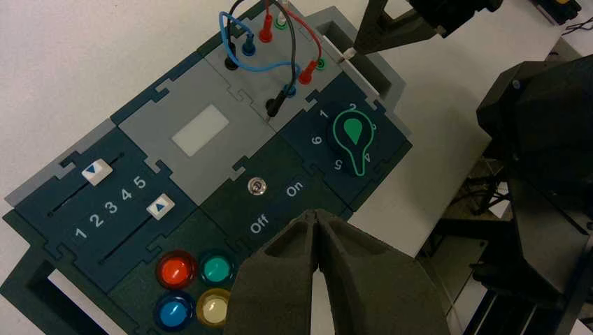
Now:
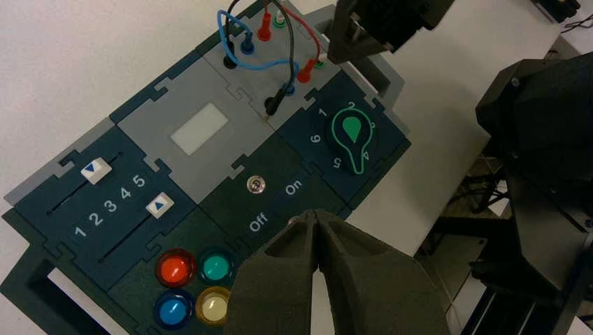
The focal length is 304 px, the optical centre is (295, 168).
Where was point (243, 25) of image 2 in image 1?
[245, 26]
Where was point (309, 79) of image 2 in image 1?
[310, 81]
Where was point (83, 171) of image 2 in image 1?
[84, 172]
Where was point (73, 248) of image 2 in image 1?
[74, 249]
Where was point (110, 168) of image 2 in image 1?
[111, 169]
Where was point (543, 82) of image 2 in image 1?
[545, 84]
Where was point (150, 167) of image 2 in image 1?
[151, 168]
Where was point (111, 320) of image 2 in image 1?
[111, 322]
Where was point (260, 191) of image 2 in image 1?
[261, 193]
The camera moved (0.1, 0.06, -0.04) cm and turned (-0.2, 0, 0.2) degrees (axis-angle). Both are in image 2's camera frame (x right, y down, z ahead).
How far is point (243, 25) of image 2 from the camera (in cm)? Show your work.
Same point in image 1: (245, 26)
Lens distortion: small
With the camera's turn undone = (245, 26) rotated by (0.2, 0, -0.2) degrees = (244, 25)
Parallax in x = 244 − 243 = 1 px, too small to triangulate
Estimated depth ≈ 25.8 cm
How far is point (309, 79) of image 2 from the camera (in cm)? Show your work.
Same point in image 1: (310, 81)
Lens distortion: small
With the camera's turn undone = (310, 81) rotated by (0.2, 0, -0.2) degrees = (310, 80)
Parallax in x = 310 − 309 = 1 px, too small to triangulate
Estimated depth ≈ 30.7 cm
